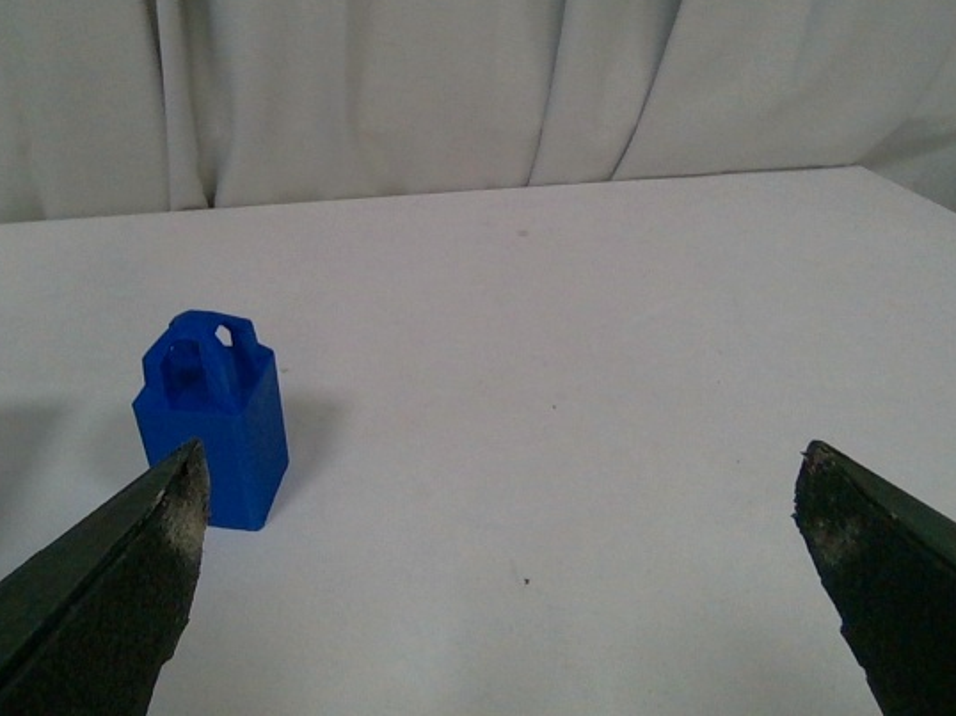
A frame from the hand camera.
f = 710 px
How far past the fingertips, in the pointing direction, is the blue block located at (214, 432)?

around 14.3 centimeters

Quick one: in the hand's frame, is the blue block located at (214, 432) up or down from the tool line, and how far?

down: 11.9 centimeters

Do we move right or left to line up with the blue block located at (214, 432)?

left

